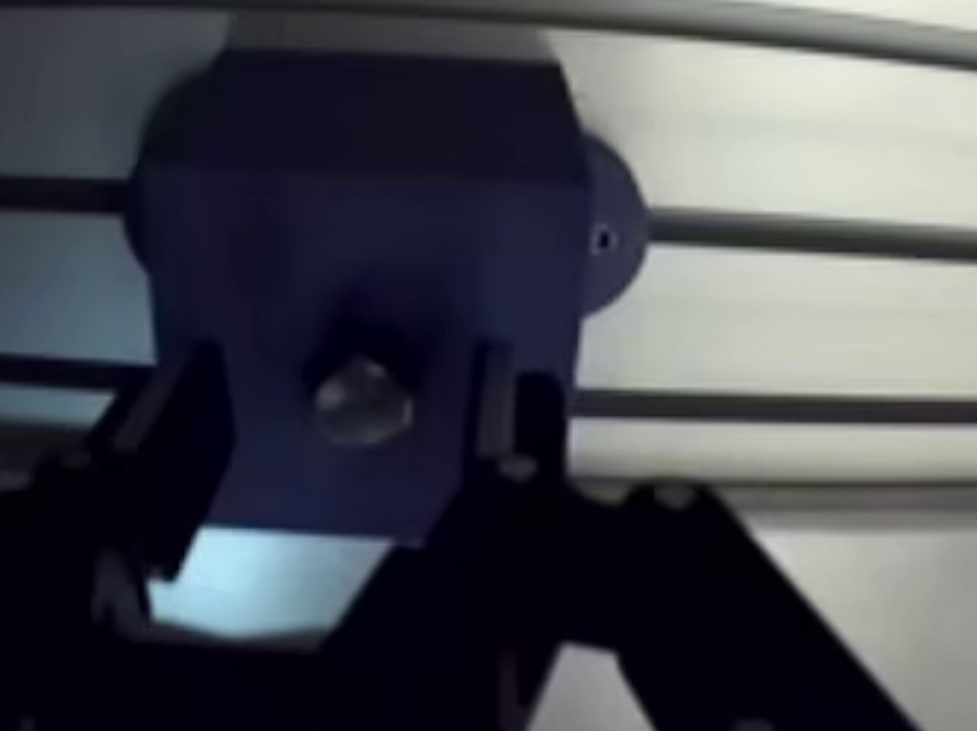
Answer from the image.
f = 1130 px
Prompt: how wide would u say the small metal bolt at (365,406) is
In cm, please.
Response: 1.6

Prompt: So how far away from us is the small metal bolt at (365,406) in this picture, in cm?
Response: 18.5

